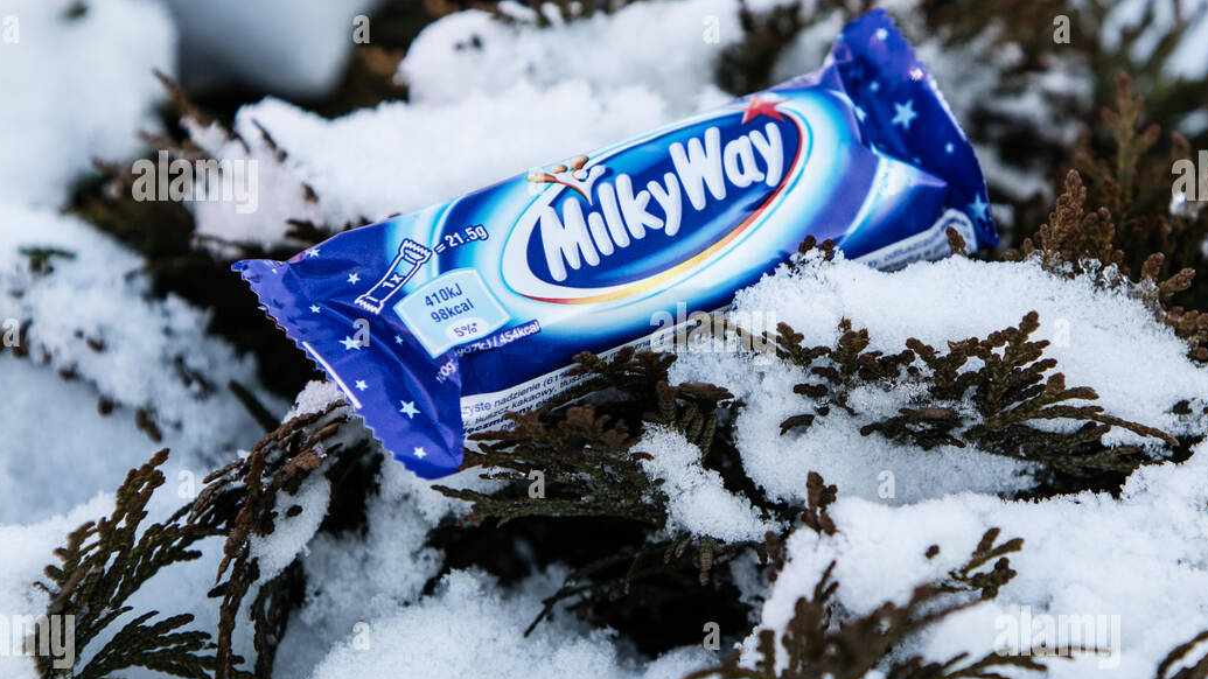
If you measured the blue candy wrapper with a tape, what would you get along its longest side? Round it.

about 12 centimetres

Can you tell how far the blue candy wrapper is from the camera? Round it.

about 19 centimetres

